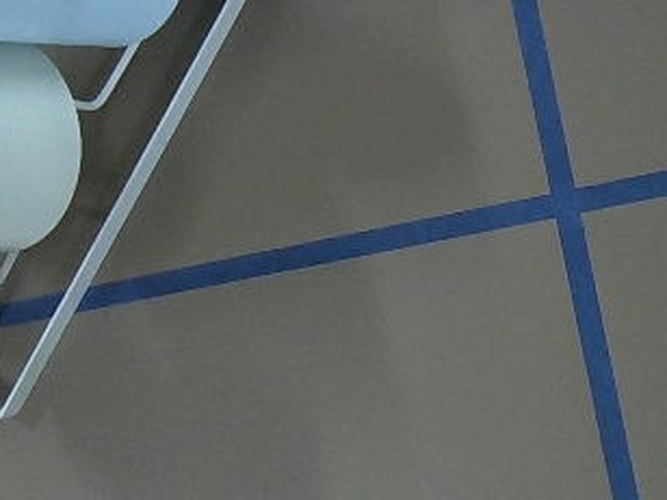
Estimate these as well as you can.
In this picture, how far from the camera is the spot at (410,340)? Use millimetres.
That's 406 millimetres.

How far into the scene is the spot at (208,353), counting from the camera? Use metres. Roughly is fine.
I'd estimate 0.43 metres.

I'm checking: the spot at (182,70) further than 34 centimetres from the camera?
yes

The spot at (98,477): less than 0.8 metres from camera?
yes

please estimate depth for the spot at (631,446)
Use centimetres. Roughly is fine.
I'd say 39 centimetres.

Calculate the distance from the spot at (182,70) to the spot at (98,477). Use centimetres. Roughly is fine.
Approximately 17 centimetres.

